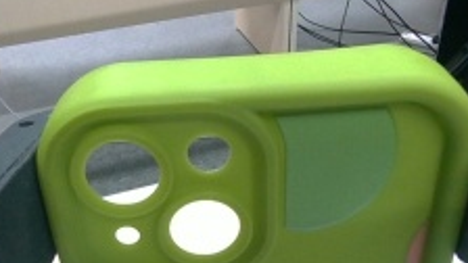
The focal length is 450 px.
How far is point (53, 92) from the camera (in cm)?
184.8
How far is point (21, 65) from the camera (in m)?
2.06
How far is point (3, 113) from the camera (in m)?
1.72
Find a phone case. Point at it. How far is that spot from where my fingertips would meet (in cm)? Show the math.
Where the fingertips would meet: at (247, 132), depth ≈ 11.4 cm
Phone case: at (281, 249), depth ≈ 7.9 cm
Forward = object depth - fingertip depth = 7.9 - 11.4 = -3.5 cm
Right of the fingertips ≈ 0.3 cm
Down from the fingertips ≈ 1.8 cm
Distance = √(forward² + right² + down²) = √((-3.5)² + 0.3² + 1.8²) = 3.9 cm
